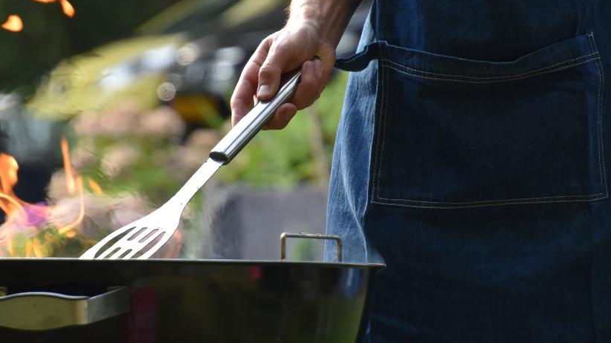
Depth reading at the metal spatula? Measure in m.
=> 1.62 m
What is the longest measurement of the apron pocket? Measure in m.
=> 0.26 m
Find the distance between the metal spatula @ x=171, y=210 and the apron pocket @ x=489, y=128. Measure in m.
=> 0.38 m
